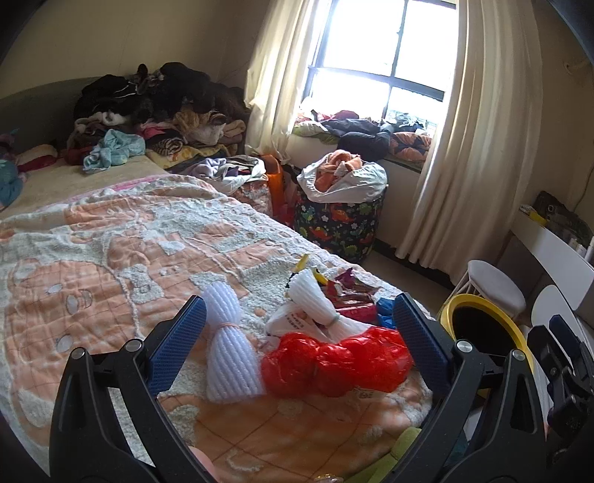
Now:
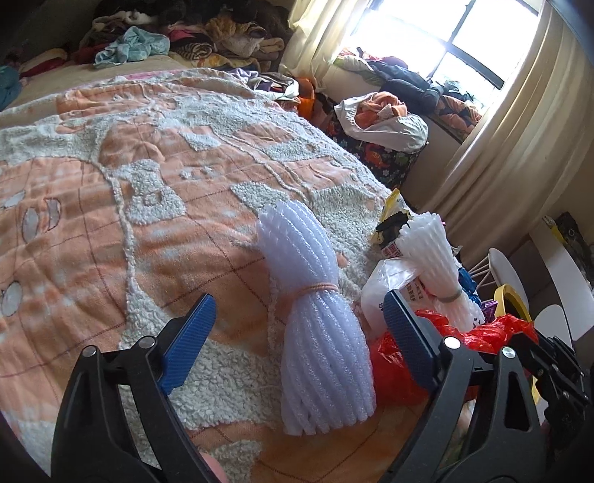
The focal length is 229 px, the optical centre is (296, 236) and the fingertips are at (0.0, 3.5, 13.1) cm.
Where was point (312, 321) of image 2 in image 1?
[218, 344]
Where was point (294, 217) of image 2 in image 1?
[212, 291]
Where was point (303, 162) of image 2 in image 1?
[242, 249]
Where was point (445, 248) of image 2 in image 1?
[313, 291]
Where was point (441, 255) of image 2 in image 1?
[310, 297]
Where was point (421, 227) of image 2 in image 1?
[293, 282]
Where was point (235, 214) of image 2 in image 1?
[191, 293]
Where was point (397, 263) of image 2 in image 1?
[283, 307]
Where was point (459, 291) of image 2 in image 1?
[335, 317]
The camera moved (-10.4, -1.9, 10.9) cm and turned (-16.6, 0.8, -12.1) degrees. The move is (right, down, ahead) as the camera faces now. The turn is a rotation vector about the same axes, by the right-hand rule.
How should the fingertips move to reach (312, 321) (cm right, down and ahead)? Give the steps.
Same point in image 1: (218, 344)
Lens distortion: too large to triangulate
Depth ≈ 11.2 cm
Right of the camera ≈ 0.8 cm
Down from the camera ≈ 4.4 cm
From the fingertips = (right, down, depth) − fingertips = (0.8, 4.4, 11.2) − (0.0, 3.5, 13.1) = (0.8, 0.9, -1.9) cm
Would closing now pinch that exact spot? yes
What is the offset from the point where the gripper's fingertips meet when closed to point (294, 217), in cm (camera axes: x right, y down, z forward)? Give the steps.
Same point in image 1: (212, 291)
Lens distortion: too large to triangulate
Depth ≈ 14.8 cm
Right of the camera = (x − centre x) × depth ÷ focal length = (294 − 296) × 14.8 ÷ 229 = -0.1 cm
Down from the camera = (y − centre y) × depth ÷ focal length = (217 − 236) × 14.8 ÷ 229 = -1.2 cm
From the fingertips = (right, down, depth) − fingertips = (-0.1, -1.2, 14.8) − (0.0, 3.5, 13.1) = (-0.1, -4.7, 1.7) cm
Would closing now pinch that exact spot? no
